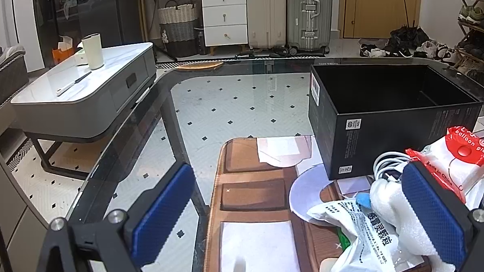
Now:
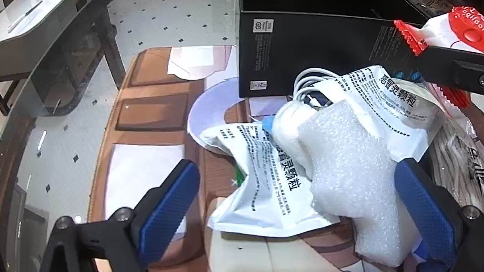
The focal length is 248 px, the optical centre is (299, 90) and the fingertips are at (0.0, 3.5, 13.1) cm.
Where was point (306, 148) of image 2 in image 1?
[397, 212]
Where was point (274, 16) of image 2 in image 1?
[362, 116]
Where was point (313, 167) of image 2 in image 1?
[402, 226]
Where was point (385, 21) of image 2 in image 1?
[441, 107]
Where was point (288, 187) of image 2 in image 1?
[381, 243]
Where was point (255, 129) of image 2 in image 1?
[351, 204]
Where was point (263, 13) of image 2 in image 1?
[354, 114]
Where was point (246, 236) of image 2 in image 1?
out of view
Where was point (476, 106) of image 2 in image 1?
out of view
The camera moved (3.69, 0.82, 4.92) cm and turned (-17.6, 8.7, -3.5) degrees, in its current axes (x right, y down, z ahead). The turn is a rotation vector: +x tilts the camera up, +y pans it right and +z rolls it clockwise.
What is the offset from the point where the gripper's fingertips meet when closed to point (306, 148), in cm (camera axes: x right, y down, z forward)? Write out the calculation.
Match in image 1: (397, 212)
Lens distortion: too large to triangulate
Depth by eye ≈ 12.2 cm
Right of the camera = (x - centre x) * depth / focal length = (306 - 299) * 12.2 / 248 = 0.3 cm
Down from the camera = (y - centre y) * depth / focal length = (148 - 90) * 12.2 / 248 = 2.9 cm
Offset = (right, down, depth) - fingertips = (0.3, 2.9, 12.2) - (0.0, 3.5, 13.1) = (0.3, -0.6, -0.9) cm
Between the fingers? yes
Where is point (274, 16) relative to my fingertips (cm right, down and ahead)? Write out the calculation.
Match in image 1: (362, 116)
Lens distortion: too large to triangulate
Depth by eye ≈ 15.0 cm
Right of the camera ≈ -1.5 cm
Down from the camera ≈ -4.7 cm
Offset = (right, down, depth) - fingertips = (-1.5, -4.7, 15.0) - (0.0, 3.5, 13.1) = (-1.5, -8.2, 1.9) cm
Between the fingers? no
